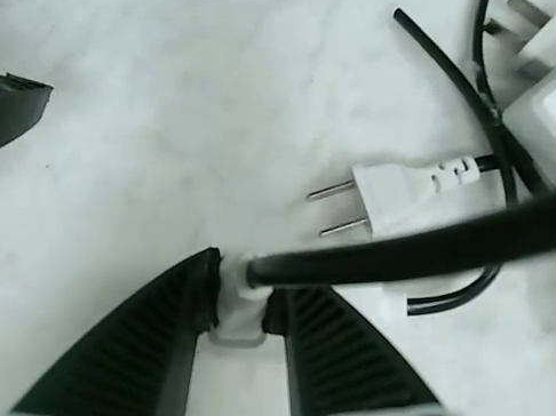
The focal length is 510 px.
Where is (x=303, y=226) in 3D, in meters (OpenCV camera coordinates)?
(0.008, 0.006, 0.163)

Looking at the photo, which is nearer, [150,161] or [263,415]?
[263,415]

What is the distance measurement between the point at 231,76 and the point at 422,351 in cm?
10.9

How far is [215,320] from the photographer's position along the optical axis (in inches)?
4.99

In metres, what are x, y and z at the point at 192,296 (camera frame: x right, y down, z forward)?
(-0.019, 0.020, 0.118)

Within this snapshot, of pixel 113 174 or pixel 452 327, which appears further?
pixel 113 174

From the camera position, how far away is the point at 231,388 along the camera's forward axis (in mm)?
151

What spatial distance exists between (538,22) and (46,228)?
175 millimetres

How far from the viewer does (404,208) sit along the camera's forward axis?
6.23 inches

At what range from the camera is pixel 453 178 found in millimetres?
158

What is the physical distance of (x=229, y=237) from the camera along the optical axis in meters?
0.164

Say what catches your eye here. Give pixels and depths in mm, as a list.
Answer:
- white plastic black-corded plug [237, 318]: 124 mm

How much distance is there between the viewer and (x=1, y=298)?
16.5 cm

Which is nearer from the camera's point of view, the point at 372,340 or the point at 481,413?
the point at 372,340

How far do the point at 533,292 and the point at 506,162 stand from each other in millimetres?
39

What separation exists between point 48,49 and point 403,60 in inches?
5.09

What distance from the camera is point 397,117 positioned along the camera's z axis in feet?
0.557

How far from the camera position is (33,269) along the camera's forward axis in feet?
0.549
